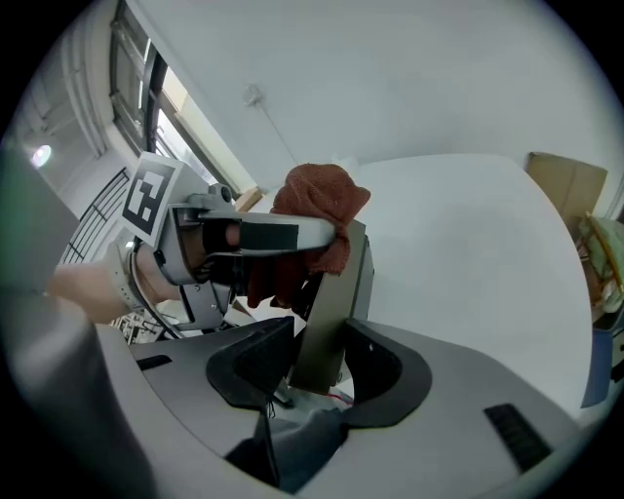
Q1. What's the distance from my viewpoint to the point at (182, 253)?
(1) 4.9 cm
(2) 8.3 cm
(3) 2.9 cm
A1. (2) 8.3 cm

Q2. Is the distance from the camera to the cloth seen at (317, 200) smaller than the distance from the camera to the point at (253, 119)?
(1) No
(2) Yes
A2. (2) Yes

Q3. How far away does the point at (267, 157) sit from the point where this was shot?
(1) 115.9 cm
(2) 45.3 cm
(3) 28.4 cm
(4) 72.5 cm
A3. (4) 72.5 cm

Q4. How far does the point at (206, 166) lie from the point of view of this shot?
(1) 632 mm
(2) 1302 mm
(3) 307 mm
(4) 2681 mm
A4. (2) 1302 mm

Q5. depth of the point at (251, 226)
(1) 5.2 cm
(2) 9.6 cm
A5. (2) 9.6 cm

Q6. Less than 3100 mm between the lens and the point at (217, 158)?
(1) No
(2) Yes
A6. (2) Yes

